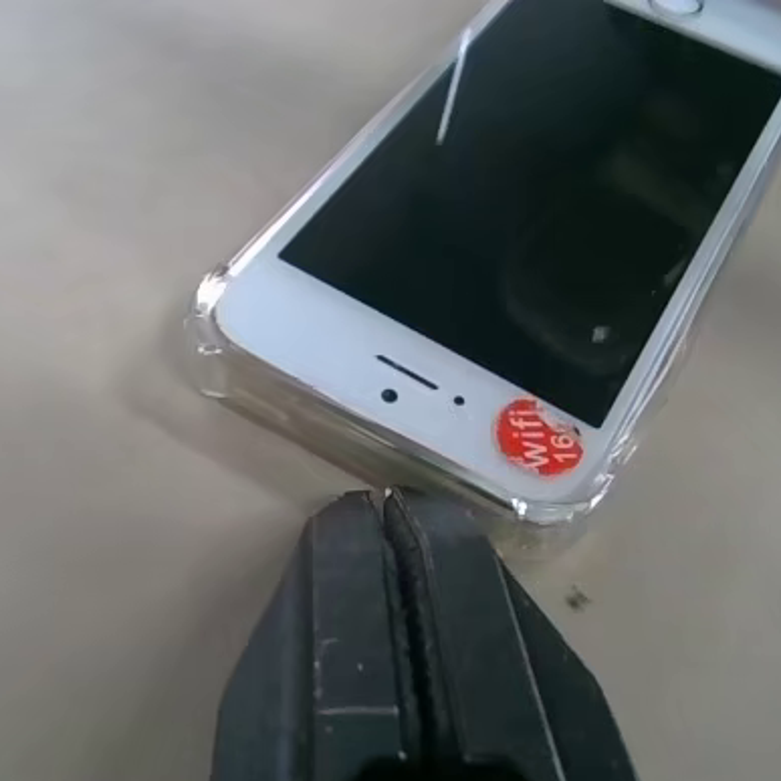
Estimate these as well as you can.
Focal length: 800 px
- est. length of the red sticker at <541, 434>: 1.2 centimeters
- depth at the red sticker at <541, 434>: 10.6 centimeters
